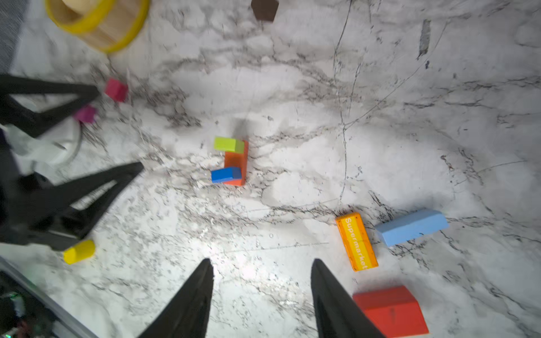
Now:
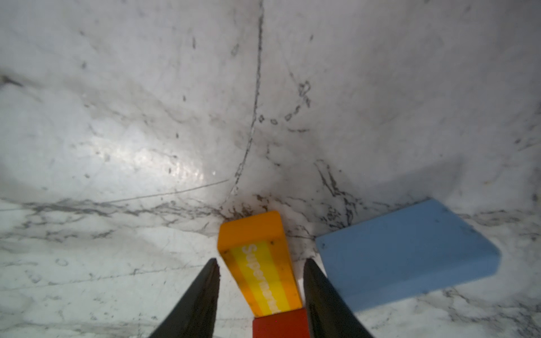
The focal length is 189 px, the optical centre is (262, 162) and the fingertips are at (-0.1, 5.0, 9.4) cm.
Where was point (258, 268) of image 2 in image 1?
[352, 232]
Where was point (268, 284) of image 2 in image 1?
[358, 243]
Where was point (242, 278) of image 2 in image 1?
[346, 239]
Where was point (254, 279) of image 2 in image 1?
[351, 239]
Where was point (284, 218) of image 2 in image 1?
[361, 217]
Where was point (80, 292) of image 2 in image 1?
[270, 255]
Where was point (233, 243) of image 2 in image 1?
[341, 218]
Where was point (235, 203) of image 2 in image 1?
[340, 208]
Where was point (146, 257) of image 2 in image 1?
[303, 235]
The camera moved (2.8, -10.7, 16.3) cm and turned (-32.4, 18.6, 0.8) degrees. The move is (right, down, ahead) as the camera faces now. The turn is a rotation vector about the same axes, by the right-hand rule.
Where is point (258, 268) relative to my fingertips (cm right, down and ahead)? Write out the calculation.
Same point in image 1: (352, 232)
Lens distortion: small
With the camera's turn undone = (352, 232) rotated by (32.4, -18.6, -0.8) degrees = (282, 119)
Shift in y = 119 − 268 = -149 px
Pixels from centre = 119 − 162 = -43 px
Depth = (focal length × move down − pixels from centre × move ahead) / shift = (189 × (-10.7) − (-43) × 16.3) / (-149) = (-2022.3 − (-700.9)) / (-149) = -1321.4 / (-149) = 8.9 cm
Right of the camera ≈ -0.2 cm
Down from the camera ≈ 4.7 cm
Offset = (right, down, depth) − fingertips = (-0.2, 4.7, 8.9) − (-0.1, 5.0, 9.4) = (-0.1, -0.3, -0.5) cm
Is that point where the fingertips would close? yes
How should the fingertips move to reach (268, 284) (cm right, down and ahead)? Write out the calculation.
Same point in image 1: (358, 243)
Lens distortion: small
With the camera's turn undone = (358, 243) rotated by (32.4, -18.6, -0.8) degrees = (285, 128)
Shift in y = 128 − 284 = -156 px
Pixels from centre = 128 − 162 = -34 px
Depth = (focal length × move down − pixels from centre × move ahead) / shift = (189 × (-10.7) − (-34) × 16.3) / (-156) = (-2022.3 − (-554.2)) / (-156) = -1468.1 / (-156) = 9.4 cm
Right of the camera ≈ 0.3 cm
Down from the camera ≈ 5.7 cm
Offset = (right, down, depth) − fingertips = (0.3, 5.7, 9.4) − (-0.1, 5.0, 9.4) = (0.4, 0.7, 0.0) cm
Is that point where the fingertips would close? yes
